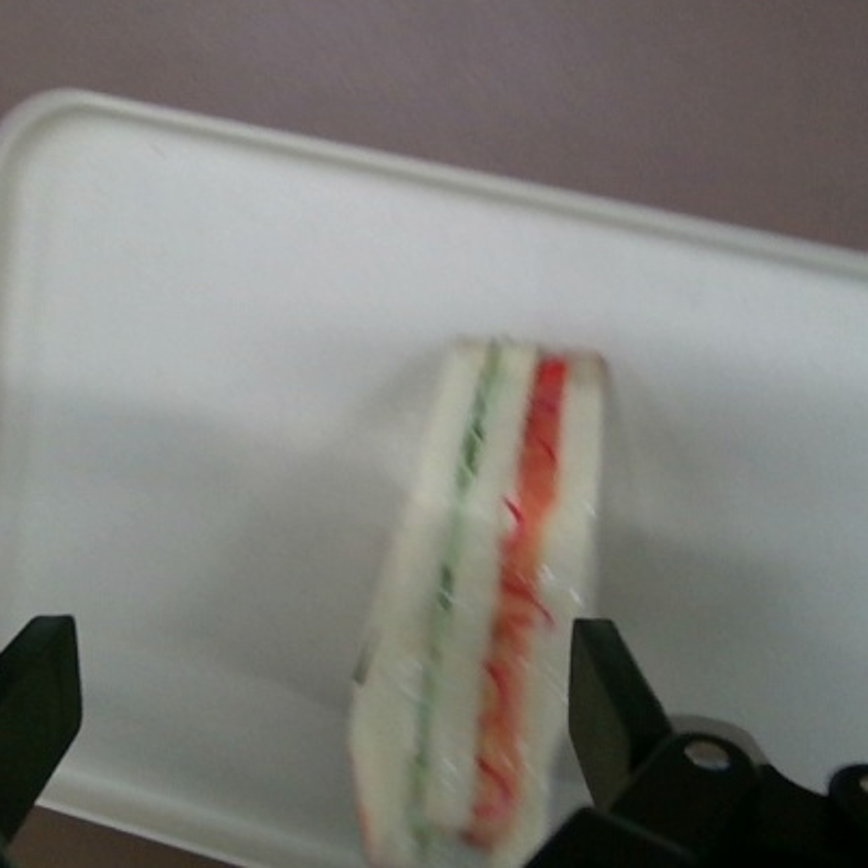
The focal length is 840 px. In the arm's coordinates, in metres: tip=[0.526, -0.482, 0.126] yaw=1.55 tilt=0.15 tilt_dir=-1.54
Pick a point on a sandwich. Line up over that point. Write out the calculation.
Sandwich: pixel (483, 589)
Going straight down, the gripper lands at: (408, 457)
Error right in the image ≈ 0.027 m
Error up in the image ≈ -0.019 m
Image right, in the arm's axes = (cos(yaw), sin(yaw)) = (cos(1.55), sin(1.55)) = (0.021, 1.000)
Image up, in the arm's axes = (-sin(yaw), cos(yaw)) = (-1.000, 0.021)
Move = error right × image right + error up × image up = 0.027 × (0.021, 1.000) + (-0.019) × (-1.000, 0.021) = (0.020, 0.027) m
Goal = tip + move = (0.526, -0.482) + (0.020, 0.027) = (0.546, -0.455) m
Length of the move = √(0.020² + 0.027²) = 0.034 m
Lined up before moving (within 0.02 m)? 0.034 ≥ 0.02, so no
